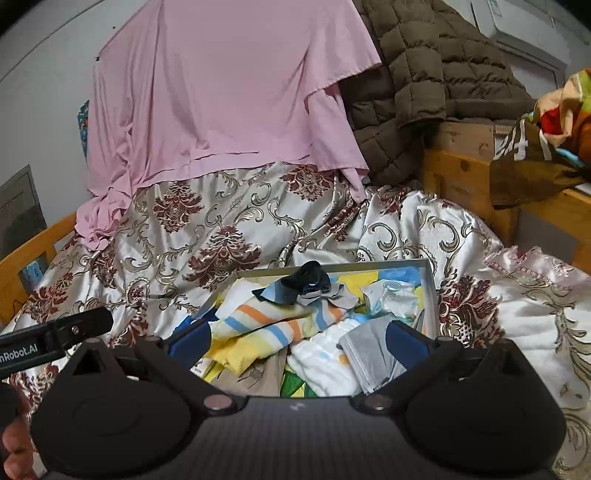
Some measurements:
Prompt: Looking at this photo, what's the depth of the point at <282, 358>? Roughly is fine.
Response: about 0.29 meters

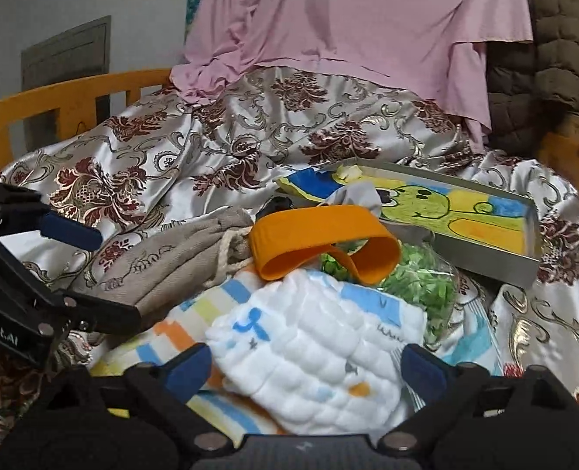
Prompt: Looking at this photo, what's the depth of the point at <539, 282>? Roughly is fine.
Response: about 0.30 meters

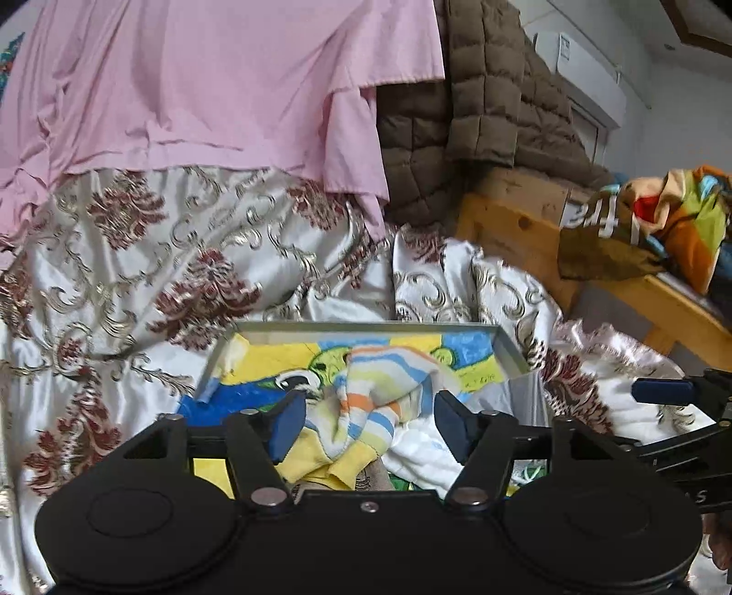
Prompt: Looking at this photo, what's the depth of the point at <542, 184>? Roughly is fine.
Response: about 0.54 meters

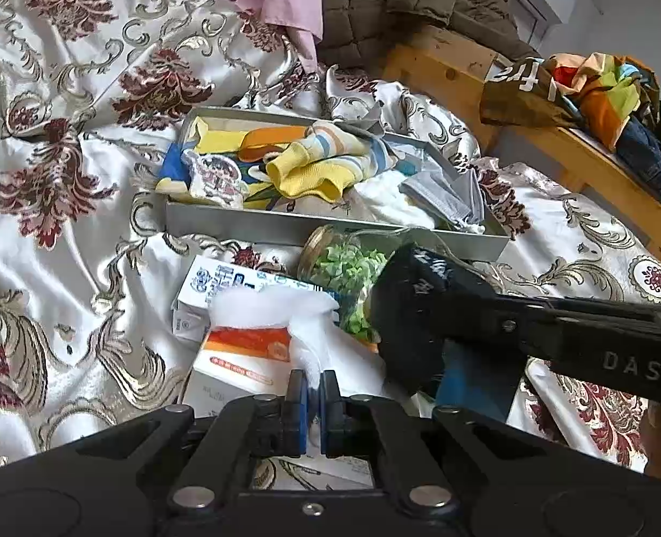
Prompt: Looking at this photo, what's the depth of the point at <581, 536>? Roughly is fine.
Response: about 0.04 meters

